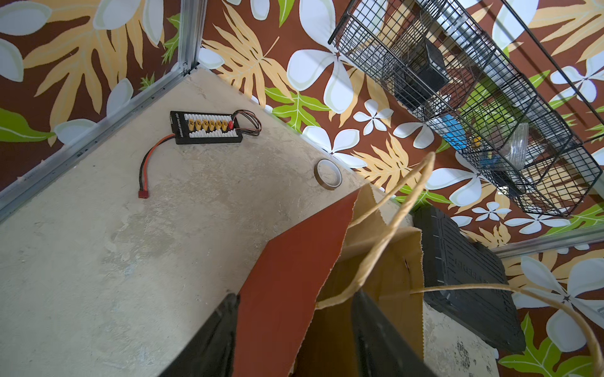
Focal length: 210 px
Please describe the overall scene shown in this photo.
The photo looks down on a pale, mottled surface beside walls covered in a bold floral and leaf pattern. An open cardboard container with rope-like handles stands in the foreground, near a roll of tape and a small board with wires. A wire basket holding several items is mounted on the wall, and a dark case lies below it.
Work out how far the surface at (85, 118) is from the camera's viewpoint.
37.9 cm
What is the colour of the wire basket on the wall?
Black
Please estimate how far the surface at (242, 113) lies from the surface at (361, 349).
53.2 cm
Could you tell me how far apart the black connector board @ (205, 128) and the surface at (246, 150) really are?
9.7 cm
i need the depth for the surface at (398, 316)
21.3 cm
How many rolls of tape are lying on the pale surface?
One
